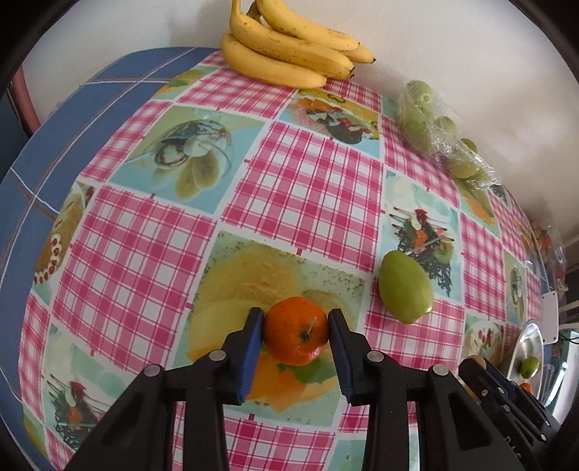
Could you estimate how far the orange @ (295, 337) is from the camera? Around 10.1 cm.
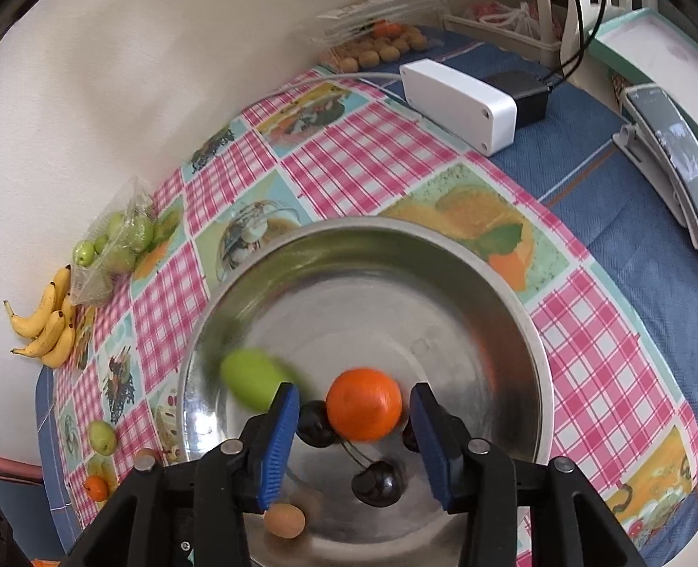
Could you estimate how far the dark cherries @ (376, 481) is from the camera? Around 12.9 cm.
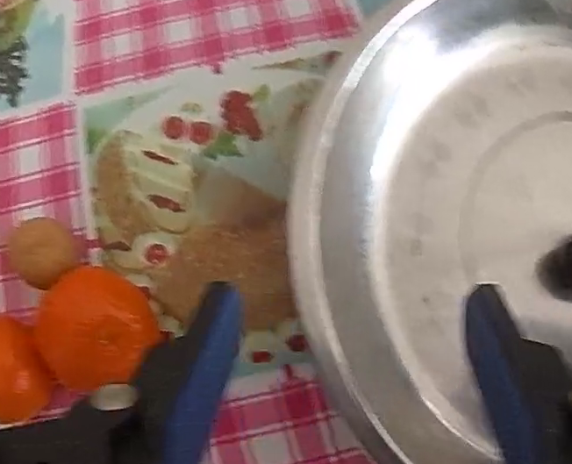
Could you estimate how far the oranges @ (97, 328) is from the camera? Around 15.1 cm.
